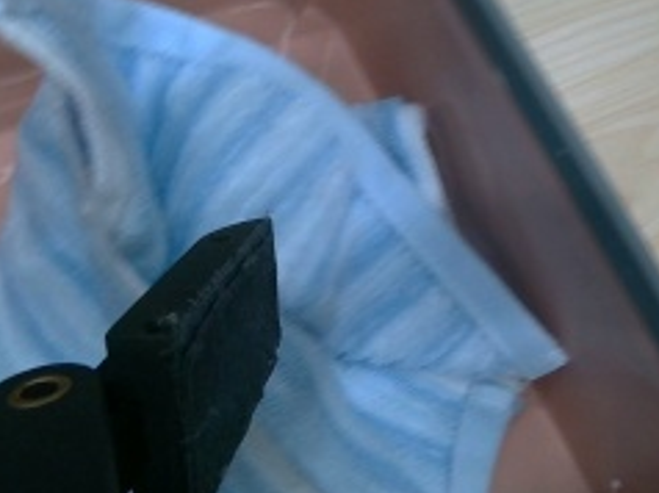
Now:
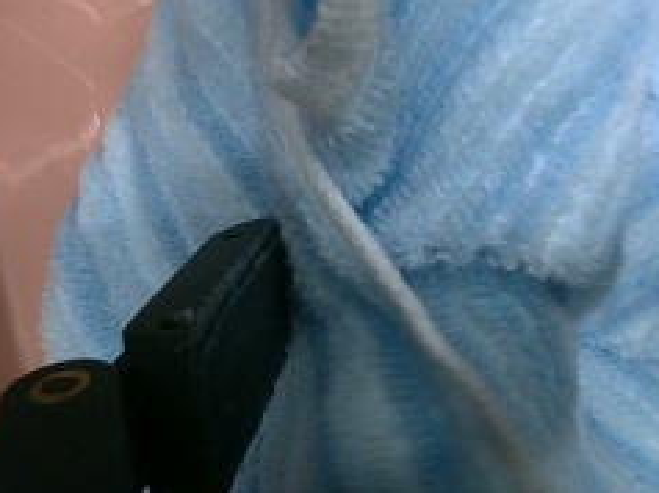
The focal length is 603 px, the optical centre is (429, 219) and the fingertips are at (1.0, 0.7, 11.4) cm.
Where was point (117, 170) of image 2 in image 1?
out of view
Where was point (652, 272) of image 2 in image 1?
[384, 303]
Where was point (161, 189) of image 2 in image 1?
[26, 304]
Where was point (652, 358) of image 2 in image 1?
[392, 362]
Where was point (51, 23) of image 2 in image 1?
out of view
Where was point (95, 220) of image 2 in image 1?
out of view
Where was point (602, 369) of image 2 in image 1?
[363, 375]
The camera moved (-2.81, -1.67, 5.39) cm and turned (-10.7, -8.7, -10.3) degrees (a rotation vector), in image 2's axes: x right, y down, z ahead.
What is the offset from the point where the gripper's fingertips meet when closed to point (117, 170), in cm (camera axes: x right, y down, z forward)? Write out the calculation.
Same point in image 1: out of view, so can't triangulate
Estimated depth: about 11.3 cm
Right of the camera = (x - centre x) * depth / focal length = (117 - 429) * 11.3 / 603 = -5.8 cm
Down from the camera = (y - centre y) * depth / focal length = (170 - 219) * 11.3 / 603 = -0.9 cm
From the fingertips = (right, down, depth) - fingertips = (-5.8, -0.9, 11.3) - (1.0, 0.7, 11.4) = (-6.8, -1.6, -0.1) cm
Is that point where the fingertips would close? no
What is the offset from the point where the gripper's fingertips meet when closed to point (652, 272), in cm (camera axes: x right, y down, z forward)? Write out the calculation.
Same point in image 1: (384, 303)
Lens distortion: small
With the camera's turn undone = (384, 303) rotated by (10.7, 8.7, 10.3) degrees = (471, 189)
Parallax in x = 471 - 652 = -181 px
Pixels from centre = 471 - 429 = 42 px
Depth = (focal length * move right - pixels from centre * move ahead) / parallax = (603 * (-2.81) - 42 * 5.39) / (-181) = (-1694.43 - 226.38) / (-181) = -1920.81 / (-181) = 10.6 cm
Right of the camera = (x - centre x) * depth / focal length = (652 - 429) * 10.6 / 603 = 3.9 cm
Down from the camera = (y - centre y) * depth / focal length = (272 - 219) * 10.6 / 603 = 0.9 cm
From the fingertips = (right, down, depth) - fingertips = (3.9, 0.9, 10.6) - (1.0, 0.7, 11.4) = (2.9, 0.2, -0.8) cm
Is that point where the fingertips would close? maybe
